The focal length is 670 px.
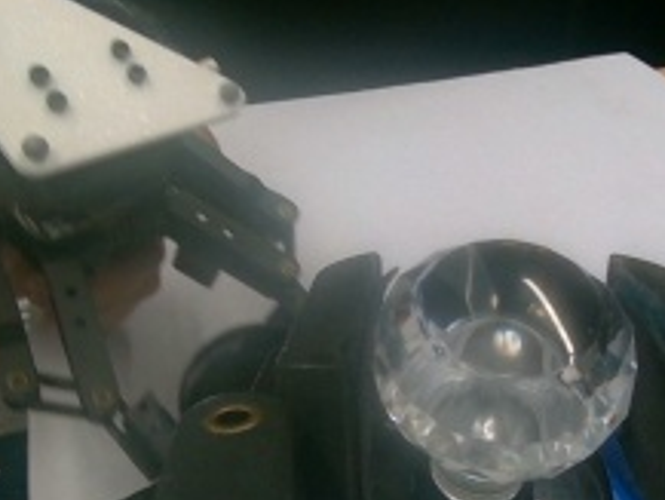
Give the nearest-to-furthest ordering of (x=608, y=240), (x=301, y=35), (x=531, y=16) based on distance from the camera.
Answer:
(x=608, y=240) < (x=301, y=35) < (x=531, y=16)

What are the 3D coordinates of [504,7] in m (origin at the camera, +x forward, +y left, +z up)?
(1.226, -0.321, 0.449)

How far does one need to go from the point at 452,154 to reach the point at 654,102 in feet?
0.628

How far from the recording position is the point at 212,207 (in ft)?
0.776

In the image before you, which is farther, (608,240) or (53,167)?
(608,240)

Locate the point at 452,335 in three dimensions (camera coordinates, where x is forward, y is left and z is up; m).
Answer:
(0.088, -0.016, -0.012)

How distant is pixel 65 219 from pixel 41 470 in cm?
11.7

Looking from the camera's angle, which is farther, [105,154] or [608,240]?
[608,240]

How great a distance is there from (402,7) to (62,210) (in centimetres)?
101.5

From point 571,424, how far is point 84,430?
0.824 feet

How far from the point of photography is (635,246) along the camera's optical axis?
0.366 m

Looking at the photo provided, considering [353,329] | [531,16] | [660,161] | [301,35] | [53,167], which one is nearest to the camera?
[353,329]

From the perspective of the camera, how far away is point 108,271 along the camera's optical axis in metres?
0.243

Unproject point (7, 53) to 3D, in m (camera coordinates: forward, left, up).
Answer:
(0.170, 0.073, 0.045)

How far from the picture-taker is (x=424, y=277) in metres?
0.091

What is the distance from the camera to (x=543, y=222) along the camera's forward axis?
1.271ft

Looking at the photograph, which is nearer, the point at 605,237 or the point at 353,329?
the point at 353,329

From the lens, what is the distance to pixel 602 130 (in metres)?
0.472

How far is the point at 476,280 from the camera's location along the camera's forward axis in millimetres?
91

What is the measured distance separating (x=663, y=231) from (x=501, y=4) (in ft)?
3.134

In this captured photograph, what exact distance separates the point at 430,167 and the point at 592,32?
1.080 m

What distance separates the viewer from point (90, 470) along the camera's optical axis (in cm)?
27.1

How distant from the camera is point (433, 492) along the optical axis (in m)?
0.094
